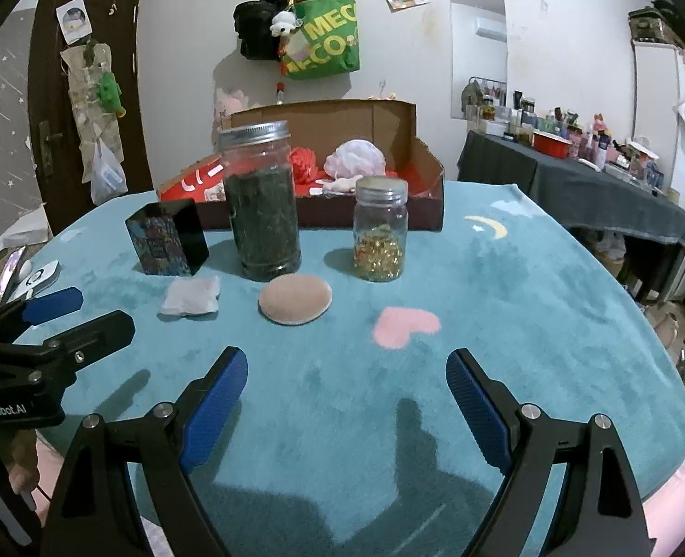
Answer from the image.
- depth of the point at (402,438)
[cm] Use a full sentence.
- The point at (402,438) lies at roughly 12.1 centimeters from the camera.
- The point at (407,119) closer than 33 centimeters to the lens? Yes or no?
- no
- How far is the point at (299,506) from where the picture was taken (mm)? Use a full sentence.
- Seen from the camera, the point at (299,506) lies at a depth of 94 millimeters.
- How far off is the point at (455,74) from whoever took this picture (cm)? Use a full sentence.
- The point at (455,74) appears at a camera distance of 100.0 centimeters.
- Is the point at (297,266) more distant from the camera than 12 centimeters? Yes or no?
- yes
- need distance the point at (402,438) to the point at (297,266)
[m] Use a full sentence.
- The estimated distance from the point at (297,266) to the point at (402,438) is 0.170 meters.
